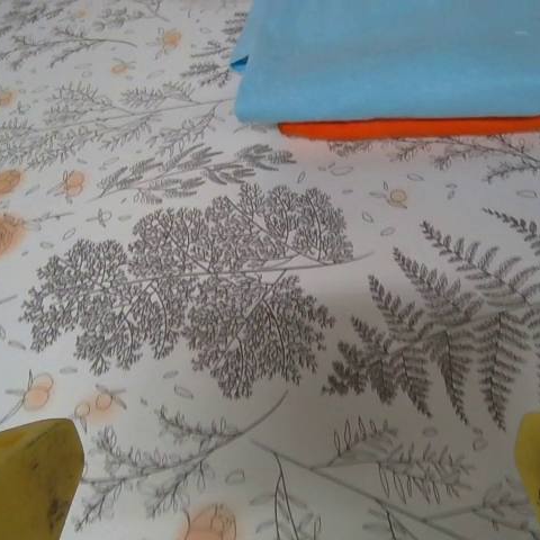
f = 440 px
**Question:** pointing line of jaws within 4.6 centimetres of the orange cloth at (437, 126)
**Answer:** no

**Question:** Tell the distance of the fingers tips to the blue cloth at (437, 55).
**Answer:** From the fingertips, the distance to the blue cloth at (437, 55) comes to 17.5 centimetres.

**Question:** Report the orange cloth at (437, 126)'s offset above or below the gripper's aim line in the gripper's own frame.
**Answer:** The gripper's vertical error to the orange cloth at (437, 126), expressed in its own frame, is 4.4 centimetres up.

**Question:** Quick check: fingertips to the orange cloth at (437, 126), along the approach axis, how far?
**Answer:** Counting only the direction the gripper points, the orange cloth at (437, 126) is ahead of the jaw tips by 15.7 centimetres.

